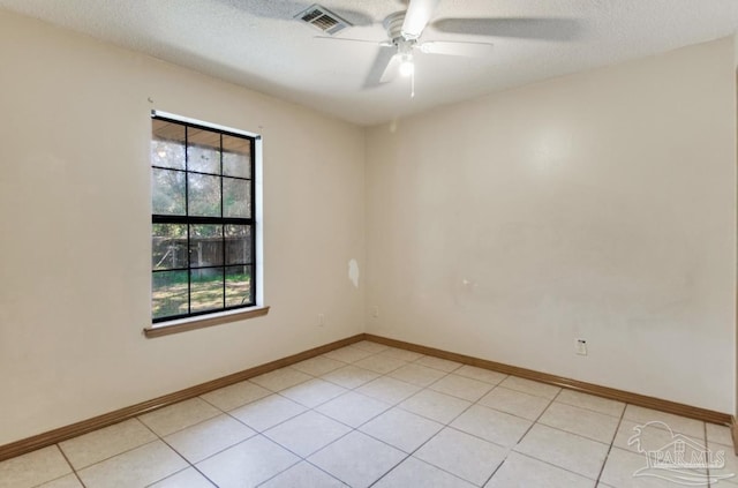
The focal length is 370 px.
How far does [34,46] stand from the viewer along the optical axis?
2.15 m

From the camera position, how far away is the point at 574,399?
2.79 metres

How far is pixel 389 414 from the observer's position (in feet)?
8.46

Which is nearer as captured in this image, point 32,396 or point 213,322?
point 32,396

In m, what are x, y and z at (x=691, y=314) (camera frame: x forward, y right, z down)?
(2.50, 2.16, 0.47)

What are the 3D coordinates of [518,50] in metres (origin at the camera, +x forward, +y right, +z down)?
(2.53, 1.01, -1.31)

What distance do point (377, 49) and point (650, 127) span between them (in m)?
1.98

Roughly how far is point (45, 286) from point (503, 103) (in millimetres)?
3593

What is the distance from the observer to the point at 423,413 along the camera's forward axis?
2596 mm

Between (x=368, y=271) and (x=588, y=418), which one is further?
(x=368, y=271)

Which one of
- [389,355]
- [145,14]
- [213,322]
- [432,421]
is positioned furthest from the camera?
[389,355]

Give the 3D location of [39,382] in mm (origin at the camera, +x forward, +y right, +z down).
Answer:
(2174, -1920, 807)

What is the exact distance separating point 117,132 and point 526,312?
3.37m

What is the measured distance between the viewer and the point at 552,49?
8.25 ft

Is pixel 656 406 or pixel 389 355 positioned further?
pixel 389 355

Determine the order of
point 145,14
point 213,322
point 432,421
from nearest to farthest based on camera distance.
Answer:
point 145,14
point 432,421
point 213,322

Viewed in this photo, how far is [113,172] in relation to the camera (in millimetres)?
2451

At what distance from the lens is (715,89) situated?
242 centimetres

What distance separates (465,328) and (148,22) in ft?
11.0

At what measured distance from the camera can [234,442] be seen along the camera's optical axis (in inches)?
87.8

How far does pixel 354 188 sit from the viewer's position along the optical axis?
4.26m

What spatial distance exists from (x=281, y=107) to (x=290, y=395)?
2520 millimetres

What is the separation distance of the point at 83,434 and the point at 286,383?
4.42 feet
